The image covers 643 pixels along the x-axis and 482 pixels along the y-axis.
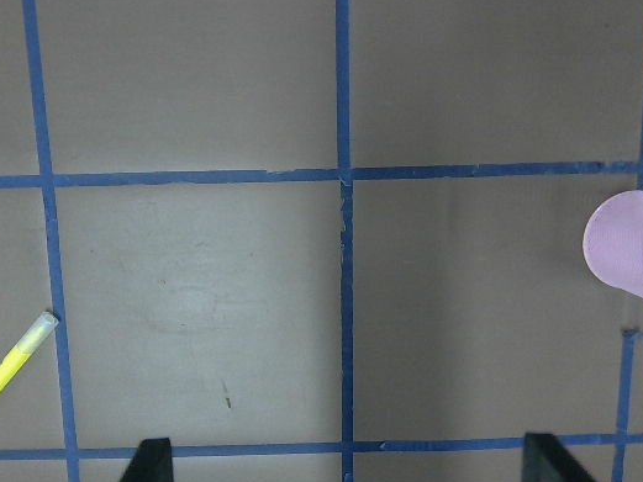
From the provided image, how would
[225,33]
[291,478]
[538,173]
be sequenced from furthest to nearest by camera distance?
[291,478]
[538,173]
[225,33]

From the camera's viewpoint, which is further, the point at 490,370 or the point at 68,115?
the point at 490,370

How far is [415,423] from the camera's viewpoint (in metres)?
0.503

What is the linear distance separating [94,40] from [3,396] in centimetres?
31.0

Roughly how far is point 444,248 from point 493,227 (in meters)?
0.043

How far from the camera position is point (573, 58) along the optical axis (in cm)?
45.7

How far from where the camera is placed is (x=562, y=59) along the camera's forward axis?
1.498ft

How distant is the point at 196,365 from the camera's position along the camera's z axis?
48.6 cm

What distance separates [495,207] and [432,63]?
0.416 ft

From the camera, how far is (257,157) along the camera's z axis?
45.9 cm

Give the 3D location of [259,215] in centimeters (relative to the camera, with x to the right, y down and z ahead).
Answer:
(-5.1, -2.1, 46.7)

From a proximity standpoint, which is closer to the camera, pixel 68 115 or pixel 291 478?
pixel 68 115

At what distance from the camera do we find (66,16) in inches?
17.10

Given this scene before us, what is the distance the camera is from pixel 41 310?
1.548ft

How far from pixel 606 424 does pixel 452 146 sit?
28.2 centimetres

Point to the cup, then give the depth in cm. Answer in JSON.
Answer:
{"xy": [642, 253], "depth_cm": 39.6}

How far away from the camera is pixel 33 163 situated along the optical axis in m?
0.452

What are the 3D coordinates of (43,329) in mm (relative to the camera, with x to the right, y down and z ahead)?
(-231, 74, 468)
